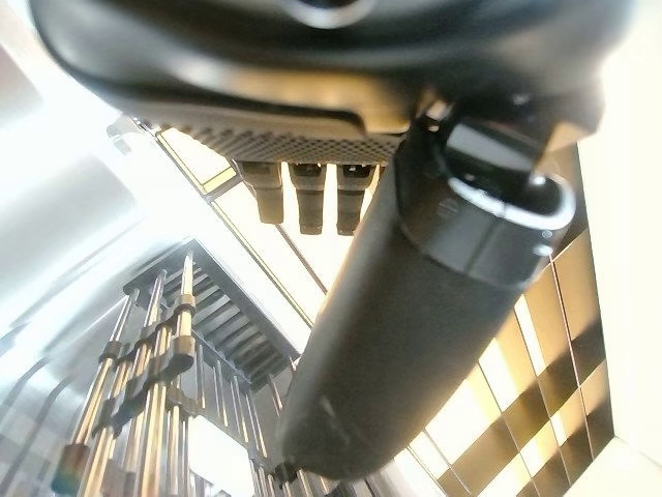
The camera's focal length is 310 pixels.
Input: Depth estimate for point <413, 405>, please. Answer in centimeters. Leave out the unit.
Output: 6.3
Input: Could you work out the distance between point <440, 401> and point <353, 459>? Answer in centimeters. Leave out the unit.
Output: 2.6
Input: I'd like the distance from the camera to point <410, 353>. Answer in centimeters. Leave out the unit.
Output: 5.7
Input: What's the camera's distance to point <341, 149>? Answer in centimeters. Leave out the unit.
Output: 7.5
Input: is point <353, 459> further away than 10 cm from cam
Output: no
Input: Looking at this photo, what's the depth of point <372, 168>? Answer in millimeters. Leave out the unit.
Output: 111
